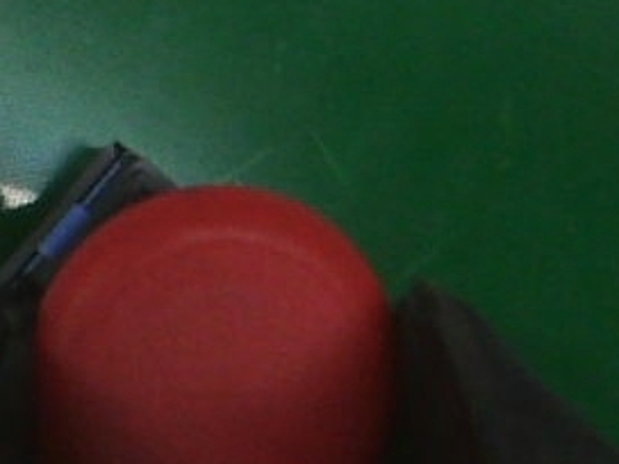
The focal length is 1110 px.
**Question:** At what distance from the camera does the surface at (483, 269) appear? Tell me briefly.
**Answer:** Close to 20.7 cm.

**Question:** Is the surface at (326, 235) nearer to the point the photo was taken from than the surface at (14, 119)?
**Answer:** yes

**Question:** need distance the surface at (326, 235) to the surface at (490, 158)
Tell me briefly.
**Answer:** Estimated: 9.2 cm.

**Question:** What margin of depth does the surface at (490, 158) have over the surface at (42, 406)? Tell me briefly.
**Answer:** About 9.1 cm.

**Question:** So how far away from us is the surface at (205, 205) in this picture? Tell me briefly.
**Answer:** Roughly 11.9 cm.

